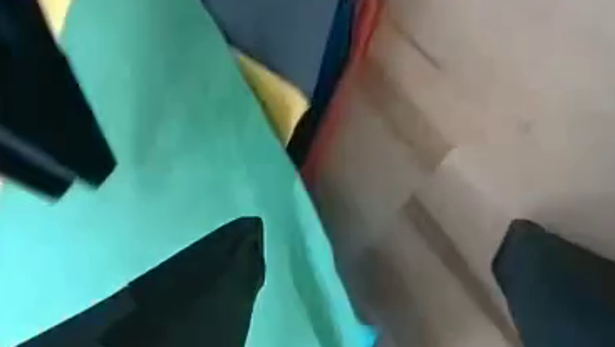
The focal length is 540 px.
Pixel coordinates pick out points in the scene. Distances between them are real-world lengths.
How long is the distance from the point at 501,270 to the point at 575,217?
0.058ft

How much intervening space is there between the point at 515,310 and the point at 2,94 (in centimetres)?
13.1

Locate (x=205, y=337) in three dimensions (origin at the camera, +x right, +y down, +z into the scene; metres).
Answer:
(-0.012, 0.020, 0.067)

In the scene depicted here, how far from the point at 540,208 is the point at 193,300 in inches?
2.44

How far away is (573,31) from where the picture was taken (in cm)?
9.1

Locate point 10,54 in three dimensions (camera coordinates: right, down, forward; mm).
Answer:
(-76, -31, 142)

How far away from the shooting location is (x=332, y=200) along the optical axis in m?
0.130

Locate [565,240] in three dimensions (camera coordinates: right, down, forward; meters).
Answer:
(0.044, 0.011, 0.089)

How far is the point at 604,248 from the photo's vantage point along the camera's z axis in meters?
0.087

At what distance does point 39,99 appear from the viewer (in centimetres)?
14.4

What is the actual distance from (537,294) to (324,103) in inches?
2.62

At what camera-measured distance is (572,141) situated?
0.299 ft

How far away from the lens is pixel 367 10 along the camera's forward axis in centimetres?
12.2

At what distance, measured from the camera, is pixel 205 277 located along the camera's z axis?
0.254 feet

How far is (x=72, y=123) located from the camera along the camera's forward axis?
0.147m

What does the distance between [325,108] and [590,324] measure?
77mm

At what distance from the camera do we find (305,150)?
13.6 centimetres
